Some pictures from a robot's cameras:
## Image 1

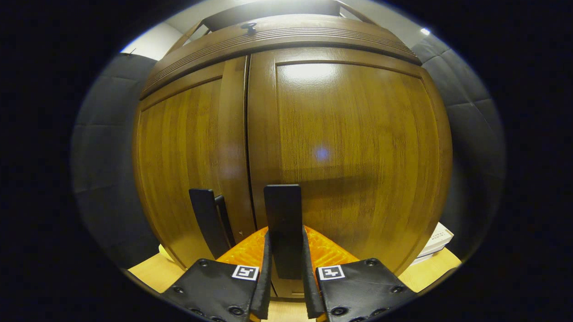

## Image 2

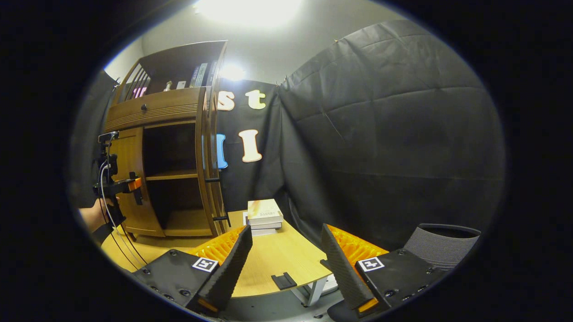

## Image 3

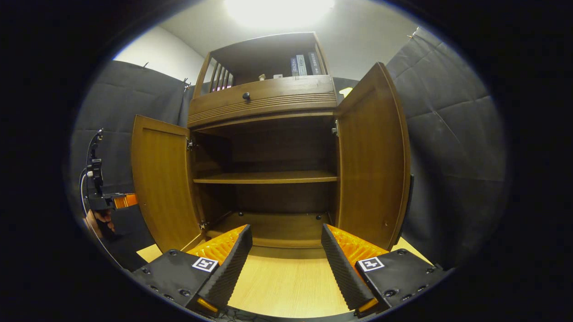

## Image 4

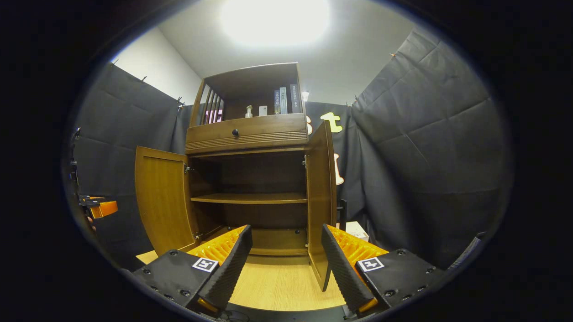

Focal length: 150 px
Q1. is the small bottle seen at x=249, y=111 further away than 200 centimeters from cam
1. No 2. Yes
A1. 1. No

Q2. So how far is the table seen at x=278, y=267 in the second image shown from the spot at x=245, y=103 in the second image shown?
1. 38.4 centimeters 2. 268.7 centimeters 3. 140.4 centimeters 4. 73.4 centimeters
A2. 3. 140.4 centimeters

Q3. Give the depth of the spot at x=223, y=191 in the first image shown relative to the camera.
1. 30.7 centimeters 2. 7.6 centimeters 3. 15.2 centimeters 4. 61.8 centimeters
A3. 3. 15.2 centimeters

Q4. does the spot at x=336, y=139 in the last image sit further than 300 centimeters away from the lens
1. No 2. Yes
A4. 1. No

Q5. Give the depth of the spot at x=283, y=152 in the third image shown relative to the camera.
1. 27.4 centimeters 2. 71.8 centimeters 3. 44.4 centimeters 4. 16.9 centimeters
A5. 2. 71.8 centimeters

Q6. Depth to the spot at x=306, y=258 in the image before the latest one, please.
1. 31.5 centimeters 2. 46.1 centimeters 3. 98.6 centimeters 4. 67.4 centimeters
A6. 2. 46.1 centimeters

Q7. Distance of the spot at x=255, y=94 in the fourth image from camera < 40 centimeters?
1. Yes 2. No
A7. 2. No

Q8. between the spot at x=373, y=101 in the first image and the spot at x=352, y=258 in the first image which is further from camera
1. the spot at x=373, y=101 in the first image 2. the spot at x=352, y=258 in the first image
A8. 1. the spot at x=373, y=101 in the first image

